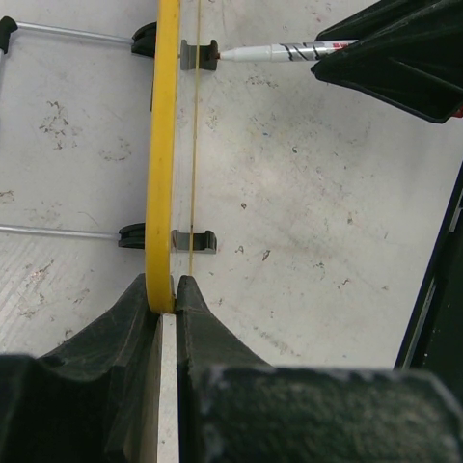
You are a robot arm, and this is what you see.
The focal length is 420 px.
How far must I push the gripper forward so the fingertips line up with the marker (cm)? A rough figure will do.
15 cm.
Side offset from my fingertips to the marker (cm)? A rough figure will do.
Right: 6 cm.
